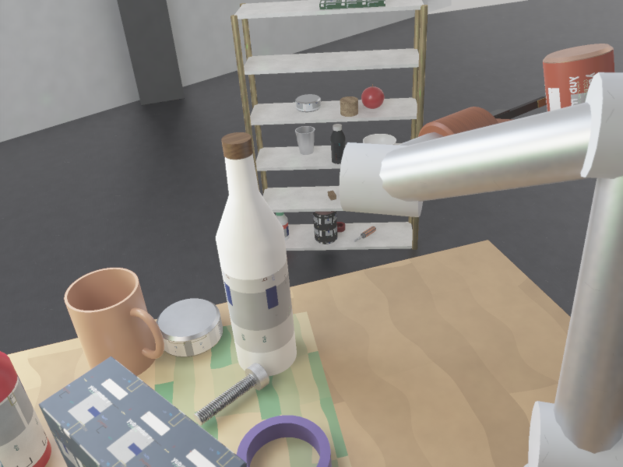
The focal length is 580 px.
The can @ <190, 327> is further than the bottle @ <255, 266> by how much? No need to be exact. 12 cm.
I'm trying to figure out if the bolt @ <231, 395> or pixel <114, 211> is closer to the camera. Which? The bolt @ <231, 395>.
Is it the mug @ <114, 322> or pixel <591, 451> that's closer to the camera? Pixel <591, 451>.
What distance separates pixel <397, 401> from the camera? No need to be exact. 67 cm.
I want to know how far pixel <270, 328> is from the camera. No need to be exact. 67 cm.
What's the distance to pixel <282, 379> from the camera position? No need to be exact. 71 cm.
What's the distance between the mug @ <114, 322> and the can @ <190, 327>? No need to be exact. 10 cm.
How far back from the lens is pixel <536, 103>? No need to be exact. 70 cm.
